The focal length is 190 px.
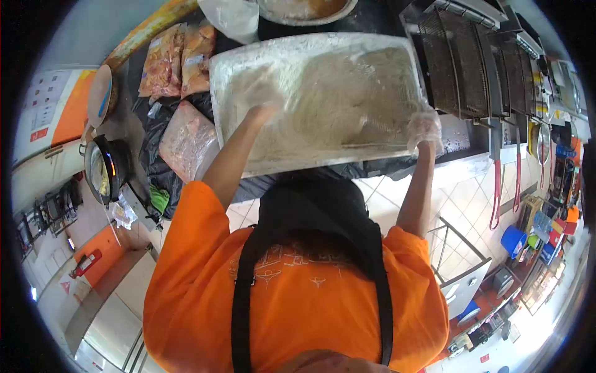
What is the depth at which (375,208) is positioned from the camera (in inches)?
58.95

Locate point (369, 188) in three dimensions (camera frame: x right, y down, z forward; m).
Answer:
(0.521, 0.008, 1.473)

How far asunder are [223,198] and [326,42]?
0.433 metres

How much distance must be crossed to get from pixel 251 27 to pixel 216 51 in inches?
6.04

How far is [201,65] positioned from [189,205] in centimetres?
45.6

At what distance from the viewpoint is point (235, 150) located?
356 millimetres

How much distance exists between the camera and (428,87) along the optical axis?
1.498 ft

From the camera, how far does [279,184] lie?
0.601 meters

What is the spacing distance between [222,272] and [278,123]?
1.503ft

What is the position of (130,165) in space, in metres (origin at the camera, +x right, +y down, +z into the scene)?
(-0.790, -0.100, 0.589)

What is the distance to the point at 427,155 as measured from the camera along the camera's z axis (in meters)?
0.356

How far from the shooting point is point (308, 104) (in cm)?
51.5

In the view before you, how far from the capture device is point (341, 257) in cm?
26.1

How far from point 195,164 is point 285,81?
39.8 cm

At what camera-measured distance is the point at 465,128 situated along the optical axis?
0.569 m

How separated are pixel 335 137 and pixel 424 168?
0.257 metres

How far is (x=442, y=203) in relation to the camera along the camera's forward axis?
1.464 m

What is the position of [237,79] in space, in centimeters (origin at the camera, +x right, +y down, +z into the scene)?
(-20.6, -33.0, 49.4)
